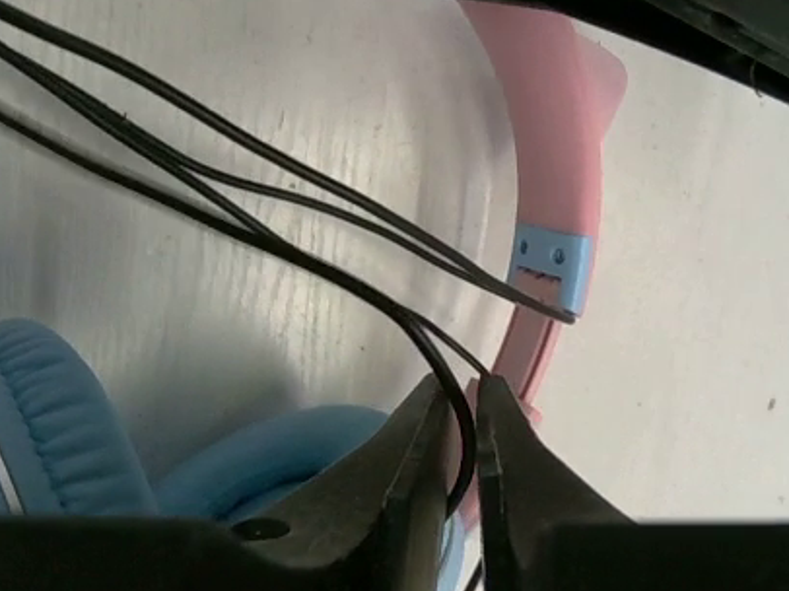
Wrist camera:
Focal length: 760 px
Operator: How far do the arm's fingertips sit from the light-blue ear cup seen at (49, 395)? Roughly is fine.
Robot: approx. 7 cm
